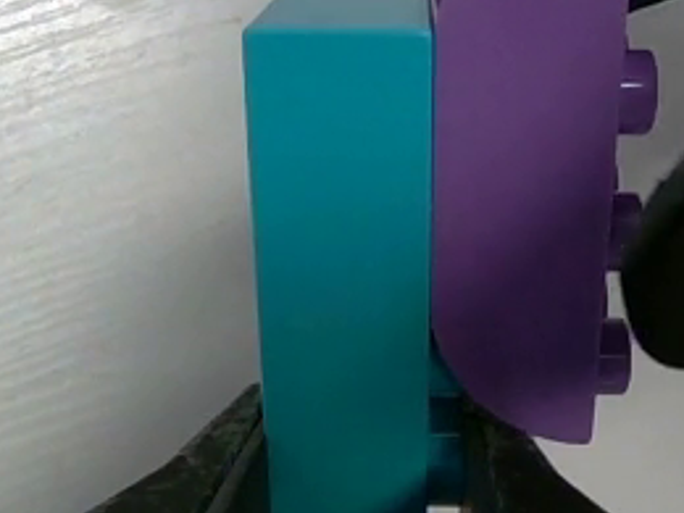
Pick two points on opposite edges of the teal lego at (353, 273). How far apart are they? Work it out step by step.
True span: about 1.9 cm
Edge pixels: (256, 273), (430, 273)
Span in the image = 430 - 256 = 174 px
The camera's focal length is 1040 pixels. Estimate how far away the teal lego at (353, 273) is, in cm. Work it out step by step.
Depth = focal length * true span / span in the image = 1040 * 1.9 / 174 = 11.4 cm
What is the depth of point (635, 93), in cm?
10.9
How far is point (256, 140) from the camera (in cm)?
10.7
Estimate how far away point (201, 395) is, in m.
0.237
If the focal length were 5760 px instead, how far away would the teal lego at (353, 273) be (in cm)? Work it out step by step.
Depth = focal length * true span / span in the image = 5760 * 1.9 / 174 = 62.9 cm
